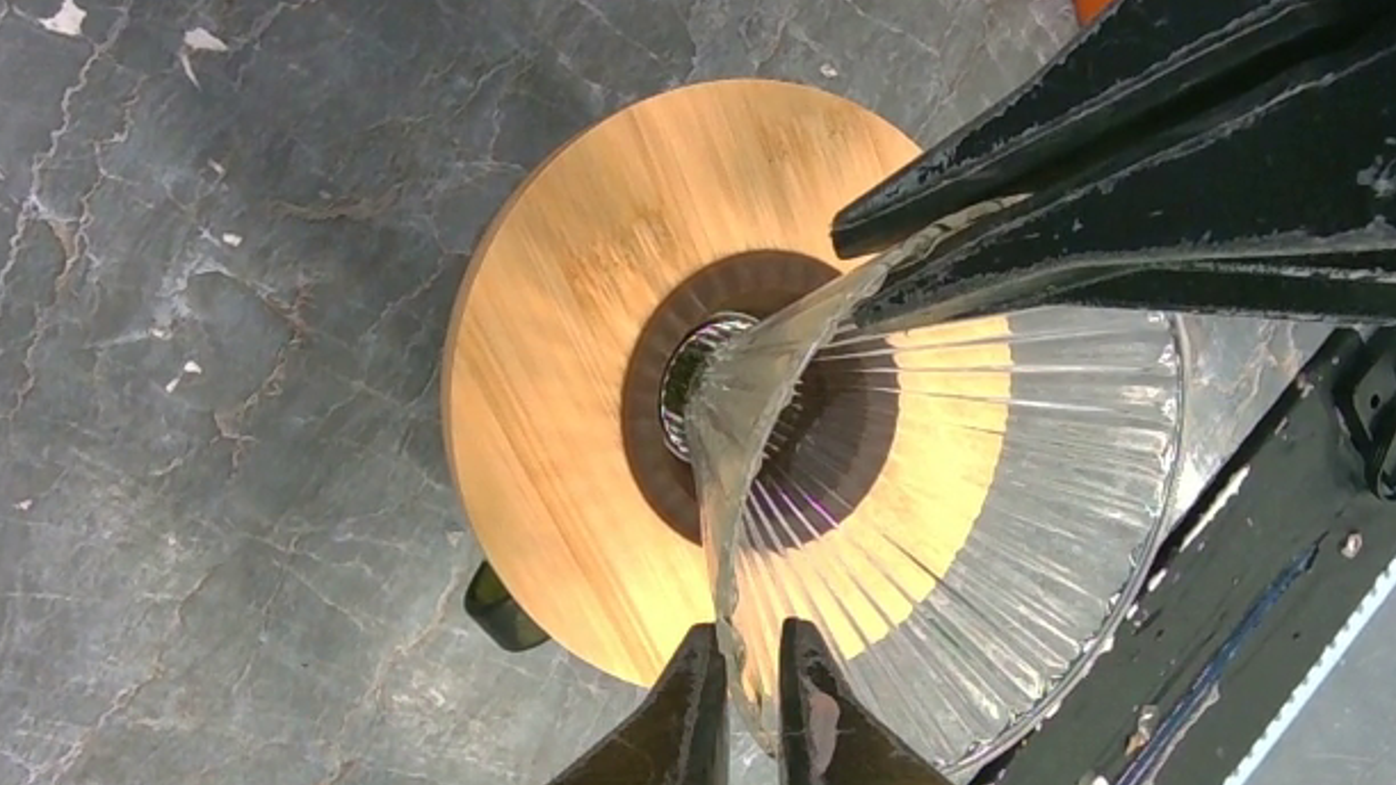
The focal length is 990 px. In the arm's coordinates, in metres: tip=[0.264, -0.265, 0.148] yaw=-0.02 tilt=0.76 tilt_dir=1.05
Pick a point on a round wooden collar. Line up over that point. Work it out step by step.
Round wooden collar: at (658, 229)
Spot straight below the gripper: (662, 570)
Error right in the image ≈ 0.003 m
Error up in the image ≈ 0.061 m
Image right, in the arm's axes = (cos(yaw), sin(yaw)) = (cos(-0.02), sin(-0.02)) = (1.000, -0.020)
Image up, in the arm's axes = (-sin(yaw), cos(yaw)) = (0.020, 1.000)
Move = error right * image right + error up * image up = 0.003 * (1.000, -0.020) + 0.061 * (0.020, 1.000) = (0.004, 0.061) m
Target = tip + move = (0.264, -0.265) + (0.004, 0.061) = (0.268, -0.204) m
Distance to move = sqrt(0.004^2 + 0.061^2) = 0.061 m
Lined up to begin with (within 0.02 m)? 0.061 >= 0.02, so no
